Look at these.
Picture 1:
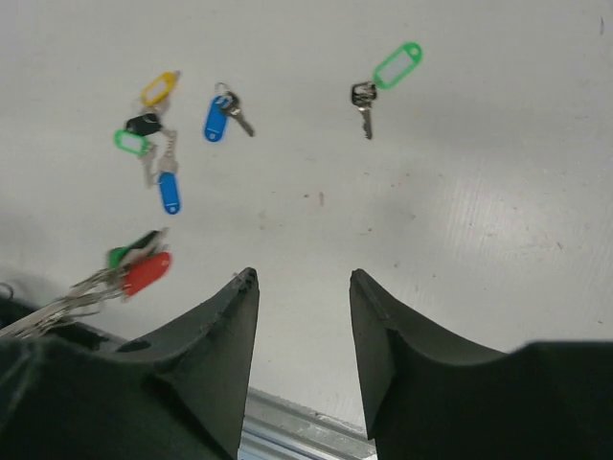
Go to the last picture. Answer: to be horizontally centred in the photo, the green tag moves left.
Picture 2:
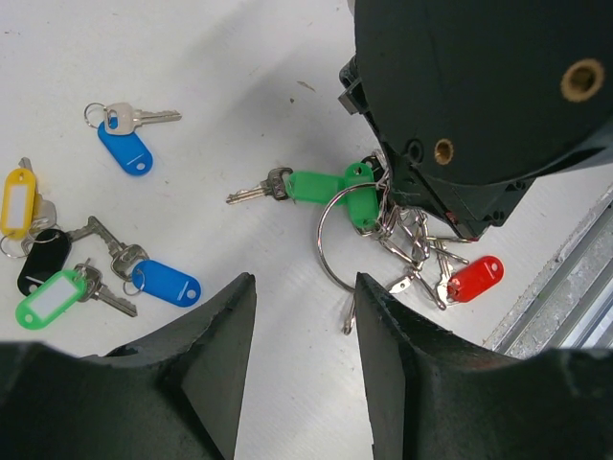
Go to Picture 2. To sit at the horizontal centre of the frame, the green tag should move right.
